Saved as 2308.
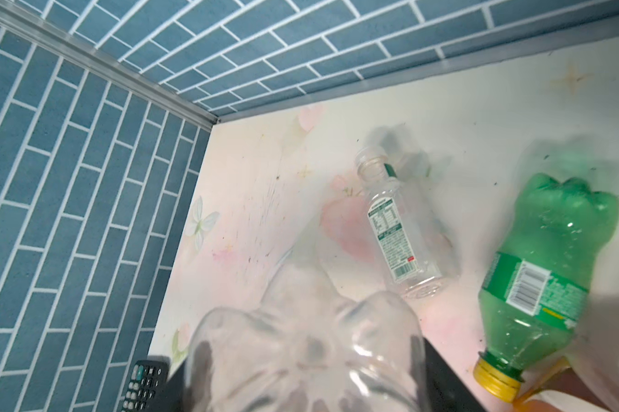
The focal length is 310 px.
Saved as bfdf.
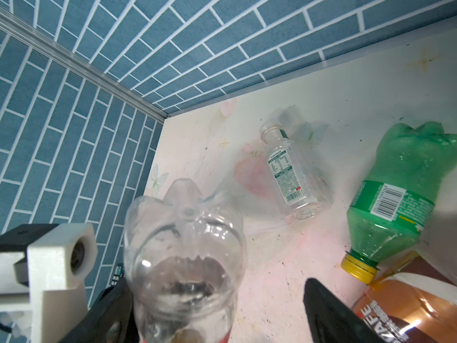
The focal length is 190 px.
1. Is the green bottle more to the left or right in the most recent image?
right
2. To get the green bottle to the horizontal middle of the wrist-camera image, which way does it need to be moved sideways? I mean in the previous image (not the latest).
left
